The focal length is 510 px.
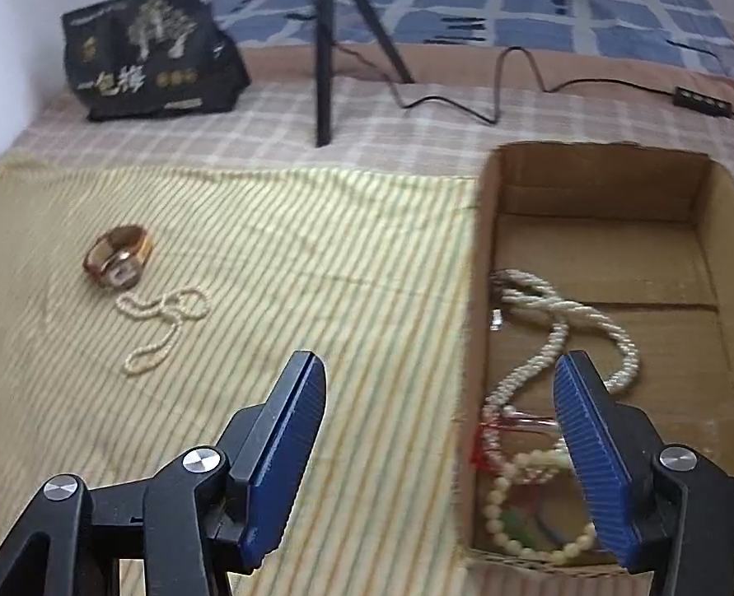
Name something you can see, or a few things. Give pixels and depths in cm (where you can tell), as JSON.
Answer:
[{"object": "long pearl necklace", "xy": [558, 340]}, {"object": "black printed bag", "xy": [152, 55], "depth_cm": 48.7}, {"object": "bead bracelet", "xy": [535, 506]}]

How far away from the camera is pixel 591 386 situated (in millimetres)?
99

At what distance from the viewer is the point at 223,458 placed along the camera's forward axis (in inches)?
3.28

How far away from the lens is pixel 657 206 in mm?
315

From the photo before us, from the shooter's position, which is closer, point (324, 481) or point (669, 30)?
point (324, 481)

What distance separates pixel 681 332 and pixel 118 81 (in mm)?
613

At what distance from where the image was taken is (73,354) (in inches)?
13.33

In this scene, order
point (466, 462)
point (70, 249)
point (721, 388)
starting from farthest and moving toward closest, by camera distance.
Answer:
1. point (70, 249)
2. point (721, 388)
3. point (466, 462)

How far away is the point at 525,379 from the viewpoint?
0.270 m

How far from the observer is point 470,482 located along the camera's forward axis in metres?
0.213

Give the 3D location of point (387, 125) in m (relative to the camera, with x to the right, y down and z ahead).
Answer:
(0.017, -0.161, 0.456)

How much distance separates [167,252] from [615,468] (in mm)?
379

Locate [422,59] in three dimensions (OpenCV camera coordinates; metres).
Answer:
(0.058, -0.272, 0.533)

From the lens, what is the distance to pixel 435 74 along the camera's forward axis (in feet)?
1.662

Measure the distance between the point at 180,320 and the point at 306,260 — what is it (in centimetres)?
10.0

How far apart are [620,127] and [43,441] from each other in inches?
21.51

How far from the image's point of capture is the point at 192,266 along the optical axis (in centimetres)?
37.4

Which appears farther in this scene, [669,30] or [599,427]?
[669,30]
